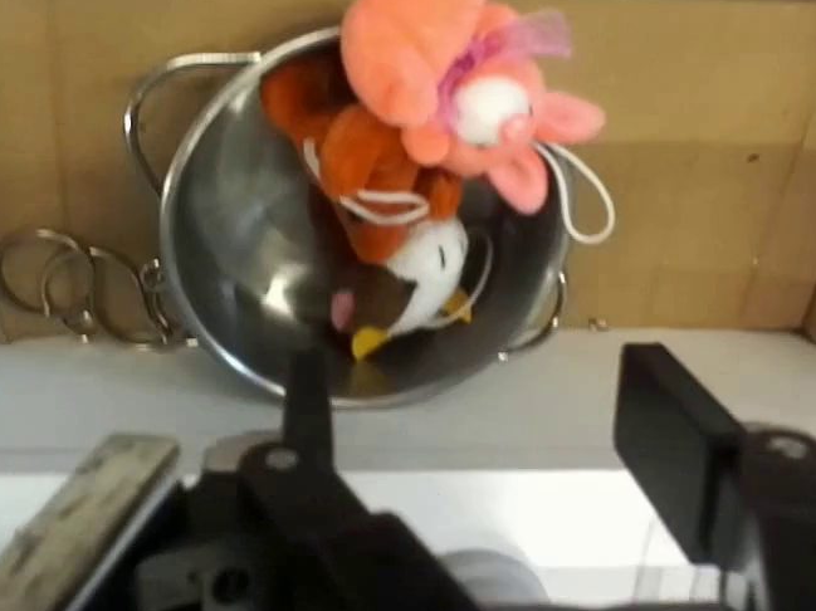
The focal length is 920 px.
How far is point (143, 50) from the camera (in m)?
0.291
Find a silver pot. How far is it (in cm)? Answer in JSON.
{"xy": [244, 258], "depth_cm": 29.2}
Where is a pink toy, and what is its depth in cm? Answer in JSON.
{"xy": [440, 48], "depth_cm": 23.8}
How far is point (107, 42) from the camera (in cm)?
28.9
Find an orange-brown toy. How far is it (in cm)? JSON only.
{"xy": [390, 192], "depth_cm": 27.1}
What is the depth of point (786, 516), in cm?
10.2
